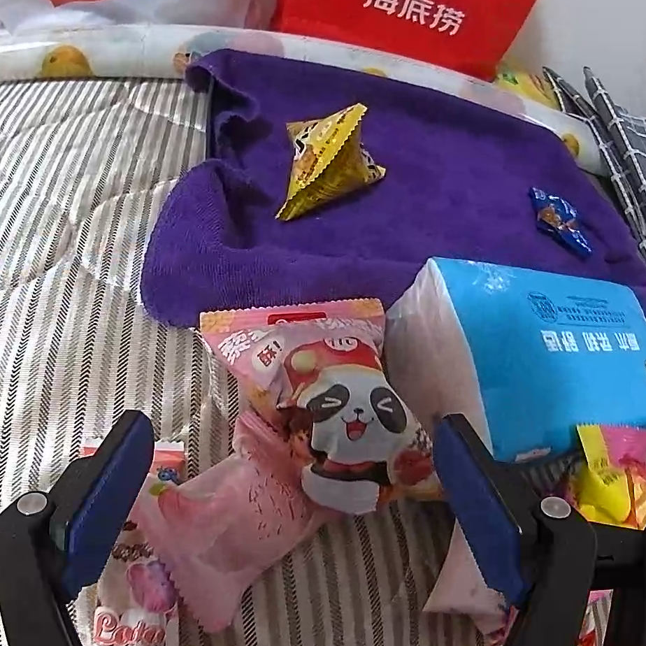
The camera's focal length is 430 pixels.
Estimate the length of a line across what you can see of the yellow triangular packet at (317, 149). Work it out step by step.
True size ≈ 4.6 cm
Opposite edges: (309, 120), (333, 201)
Size in the image = √((333 − 309)² + (201 − 120)²) = 84 px
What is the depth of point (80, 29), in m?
0.252
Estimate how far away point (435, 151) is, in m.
0.315
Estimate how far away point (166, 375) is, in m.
0.171
